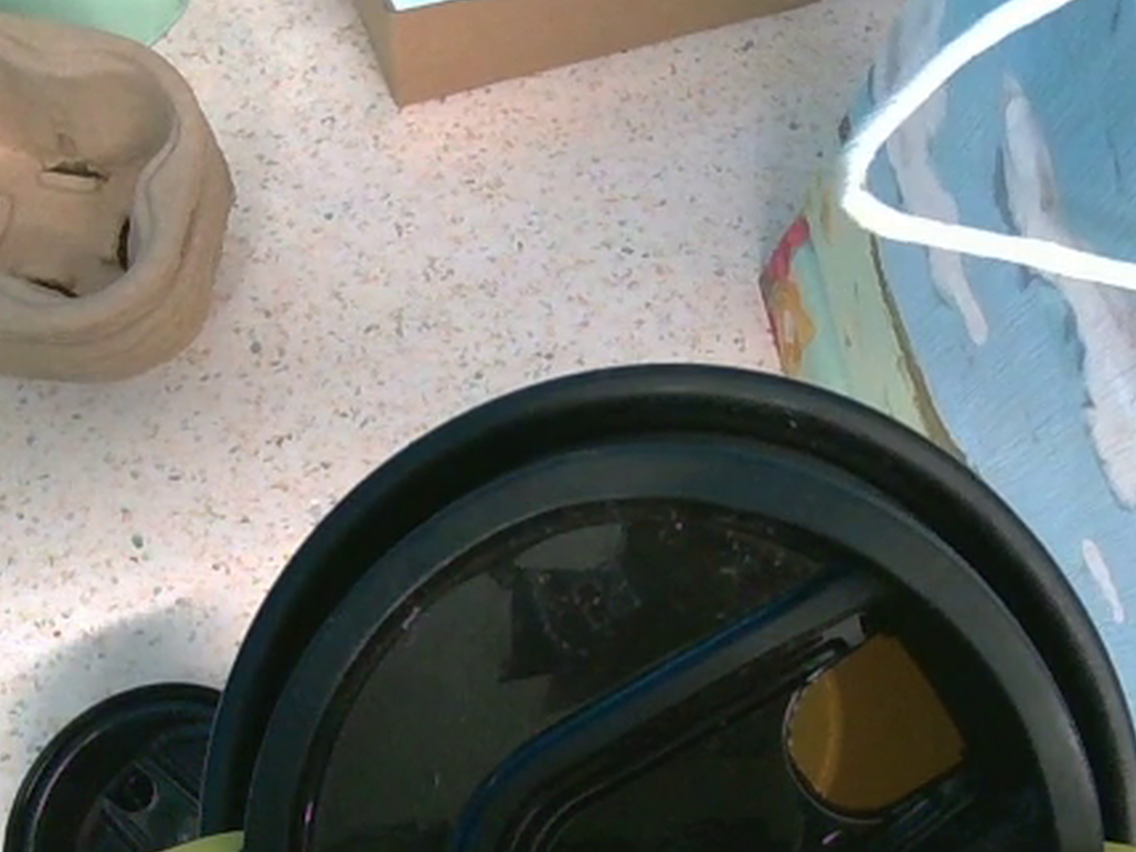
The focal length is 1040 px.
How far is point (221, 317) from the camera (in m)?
0.399
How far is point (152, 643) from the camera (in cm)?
36.7
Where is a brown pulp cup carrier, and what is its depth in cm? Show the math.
Location: (19, 189)
Edges: (0, 372), (23, 20)
Span in the image = sqrt((23 - 0)^2 + (372 - 20)^2) = 353 px
Physical span: about 11.2 cm
Depth = focal length * physical span / span in the image = 1040 * 11.2 / 353 = 33.0 cm
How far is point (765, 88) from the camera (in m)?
0.464
